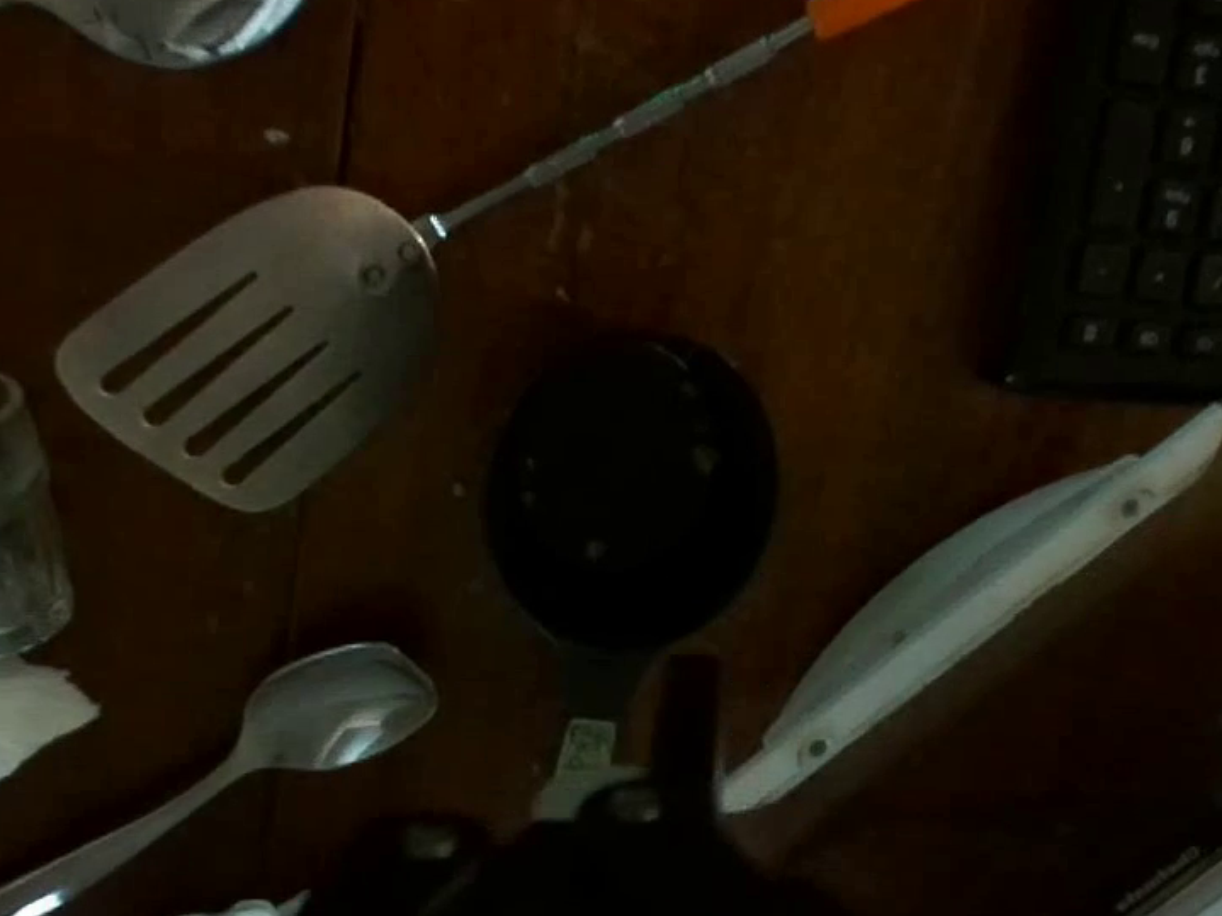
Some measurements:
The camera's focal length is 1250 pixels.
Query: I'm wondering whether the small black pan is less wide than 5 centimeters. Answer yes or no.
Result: no
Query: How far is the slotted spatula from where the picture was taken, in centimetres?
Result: around 32.6 centimeters
